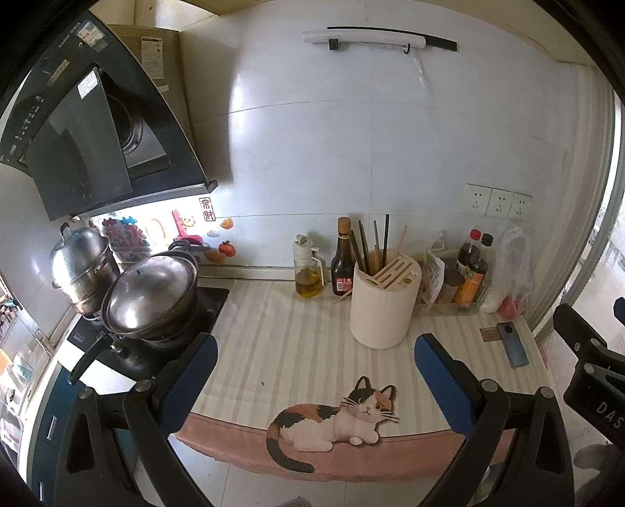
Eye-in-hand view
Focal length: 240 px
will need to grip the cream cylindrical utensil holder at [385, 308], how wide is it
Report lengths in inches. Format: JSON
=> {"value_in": 5.5}
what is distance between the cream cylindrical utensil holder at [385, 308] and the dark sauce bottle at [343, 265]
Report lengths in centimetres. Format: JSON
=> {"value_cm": 20.6}
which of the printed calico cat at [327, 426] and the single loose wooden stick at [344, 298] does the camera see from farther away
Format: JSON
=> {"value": "single loose wooden stick"}
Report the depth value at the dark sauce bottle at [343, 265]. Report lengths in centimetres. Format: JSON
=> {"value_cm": 63.8}
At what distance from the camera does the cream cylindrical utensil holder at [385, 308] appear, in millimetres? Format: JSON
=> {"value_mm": 464}
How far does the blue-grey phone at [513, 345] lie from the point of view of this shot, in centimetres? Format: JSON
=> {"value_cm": 48.8}
